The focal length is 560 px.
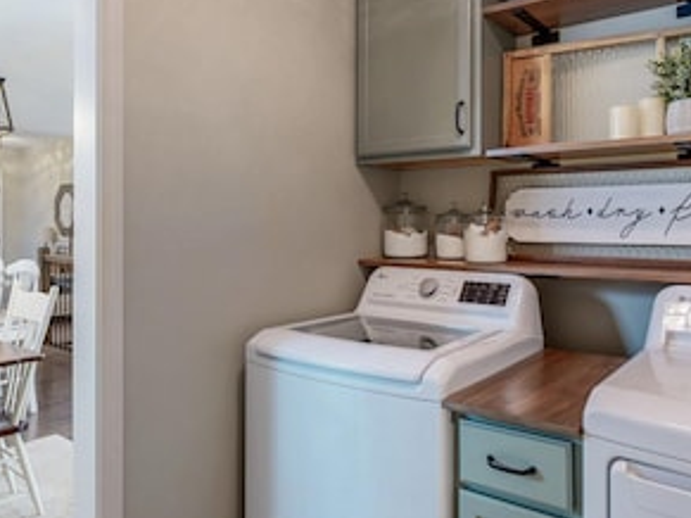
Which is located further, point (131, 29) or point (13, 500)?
point (13, 500)

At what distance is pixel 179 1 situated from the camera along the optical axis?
147 cm

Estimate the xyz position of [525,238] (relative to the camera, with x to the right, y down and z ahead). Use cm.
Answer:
(63, -8, 191)

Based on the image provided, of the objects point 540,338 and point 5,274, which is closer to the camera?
point 540,338

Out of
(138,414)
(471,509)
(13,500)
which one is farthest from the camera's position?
(13,500)

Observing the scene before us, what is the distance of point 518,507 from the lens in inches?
45.8

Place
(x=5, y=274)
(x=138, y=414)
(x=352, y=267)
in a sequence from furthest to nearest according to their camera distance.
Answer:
1. (x=5, y=274)
2. (x=352, y=267)
3. (x=138, y=414)

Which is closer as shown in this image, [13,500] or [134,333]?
[134,333]

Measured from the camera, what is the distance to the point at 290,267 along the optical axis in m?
1.85

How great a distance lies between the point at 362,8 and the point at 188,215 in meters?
0.99

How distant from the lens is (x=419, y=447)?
1.26m

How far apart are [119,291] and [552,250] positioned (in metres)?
1.32

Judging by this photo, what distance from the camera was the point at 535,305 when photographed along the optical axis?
1702 millimetres

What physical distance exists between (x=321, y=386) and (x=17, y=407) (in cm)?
182

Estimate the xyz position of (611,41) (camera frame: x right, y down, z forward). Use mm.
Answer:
(826, -672, 1633)

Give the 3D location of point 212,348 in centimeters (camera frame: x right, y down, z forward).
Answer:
(-36, 24, 163)

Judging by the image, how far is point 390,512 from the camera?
132 centimetres

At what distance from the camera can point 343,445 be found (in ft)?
4.59

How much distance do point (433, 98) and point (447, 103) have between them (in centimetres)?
6

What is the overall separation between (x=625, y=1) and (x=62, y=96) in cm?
520

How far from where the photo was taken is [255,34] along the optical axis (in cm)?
166

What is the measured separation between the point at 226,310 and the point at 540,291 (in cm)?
102

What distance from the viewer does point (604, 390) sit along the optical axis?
3.55 feet
